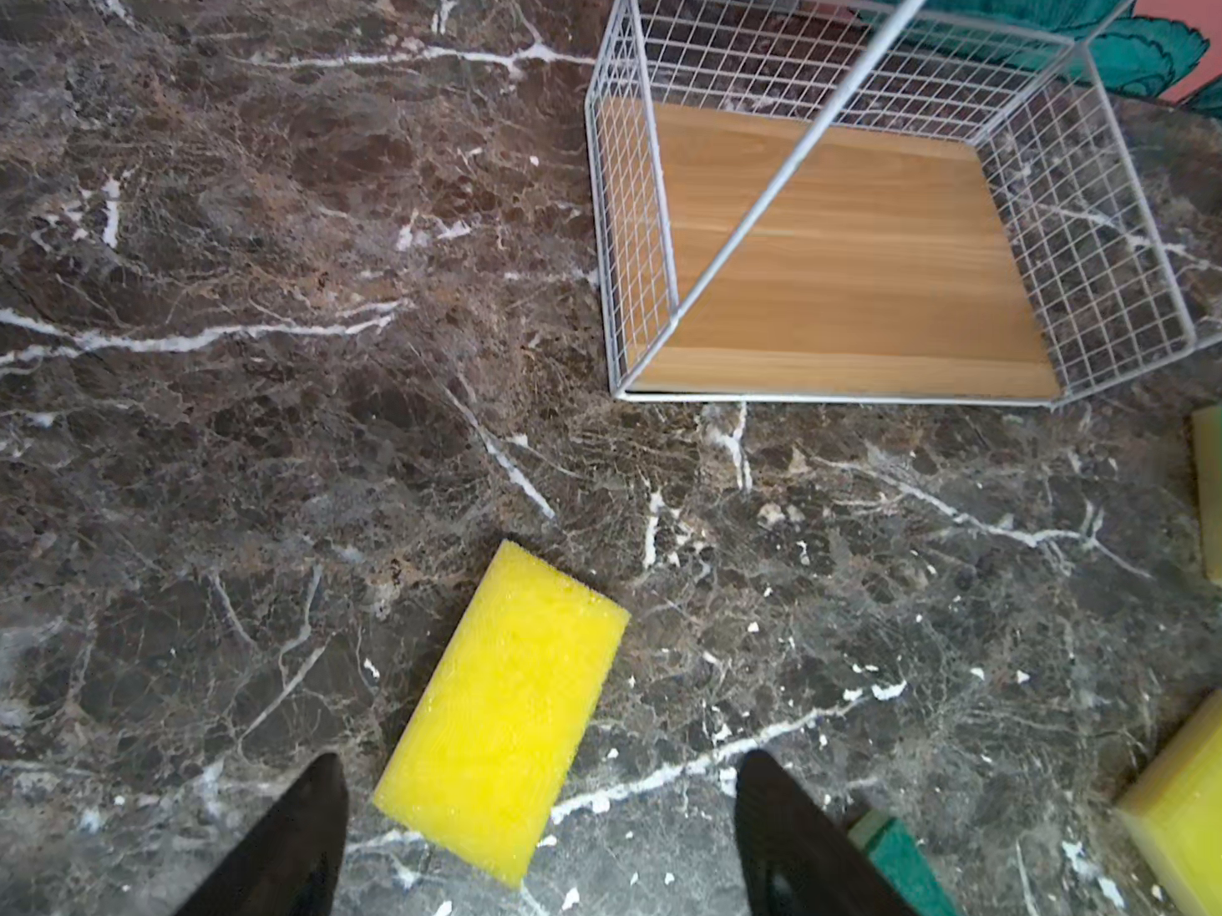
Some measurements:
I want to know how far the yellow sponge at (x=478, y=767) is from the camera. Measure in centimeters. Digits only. 23.4
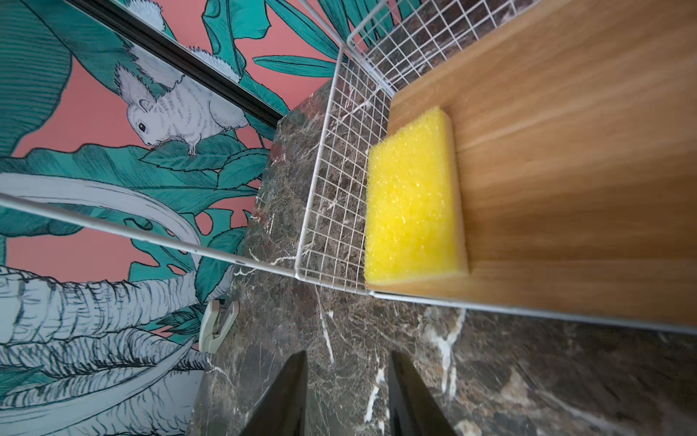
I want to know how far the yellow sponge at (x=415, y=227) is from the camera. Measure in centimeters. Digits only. 16.2
